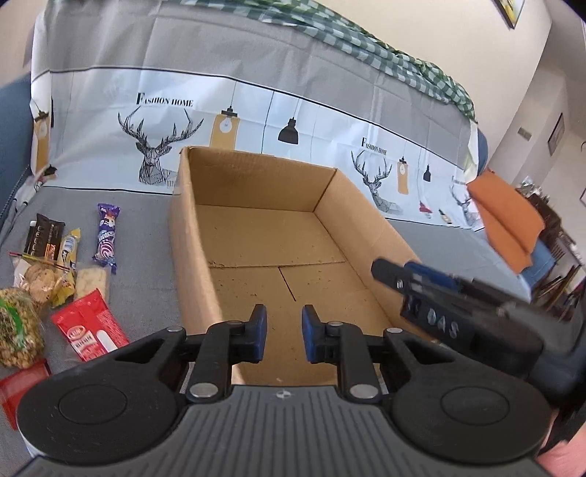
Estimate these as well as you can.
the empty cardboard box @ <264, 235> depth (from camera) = 43.3 cm.
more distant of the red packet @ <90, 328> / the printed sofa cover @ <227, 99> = The printed sofa cover.
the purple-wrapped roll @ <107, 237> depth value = 31.3 cm.
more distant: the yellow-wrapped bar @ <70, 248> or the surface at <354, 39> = The surface at <354, 39>.
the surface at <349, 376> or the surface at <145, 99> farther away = The surface at <145, 99>.
